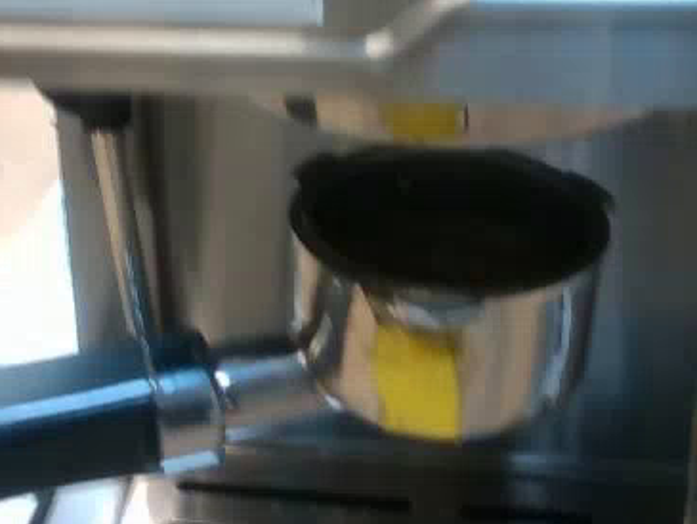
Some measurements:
Of the point at (474, 381) and the steam wand @ (115, 230), which lies nearer to the camera?
A: the point at (474, 381) B: the steam wand @ (115, 230)
A
What distance is the point at (241, 23) from the camera at?
A: 15 cm B: 23 cm
A
Depth to the point at (491, 320), please.
A: 30 cm B: 21 cm
B
How far back from the lens is the metal holder @ (449, 316)?
A: 47 cm B: 14 cm C: 21 cm D: 31 cm
C
Can you tell if the point at (134, 310) is closer to the camera than the point at (138, 394)?
A: Yes B: No
B
